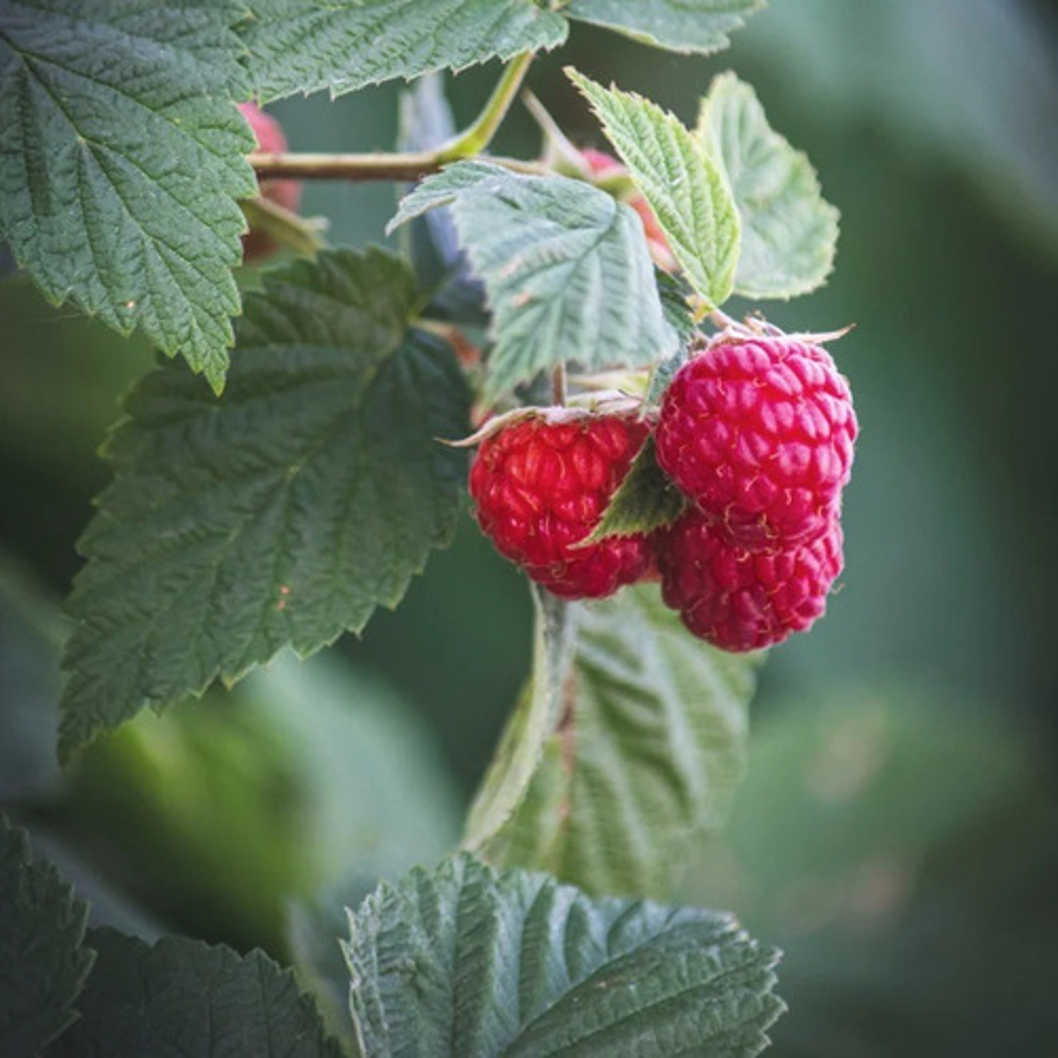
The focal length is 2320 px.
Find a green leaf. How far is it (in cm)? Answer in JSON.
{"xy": [267, 491], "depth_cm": 24.6}
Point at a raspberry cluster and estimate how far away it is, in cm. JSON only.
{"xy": [728, 481], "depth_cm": 21.5}
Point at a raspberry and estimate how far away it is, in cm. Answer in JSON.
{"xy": [760, 436], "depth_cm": 21.8}
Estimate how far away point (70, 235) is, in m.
0.214
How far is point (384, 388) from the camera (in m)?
0.255
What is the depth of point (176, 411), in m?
0.241
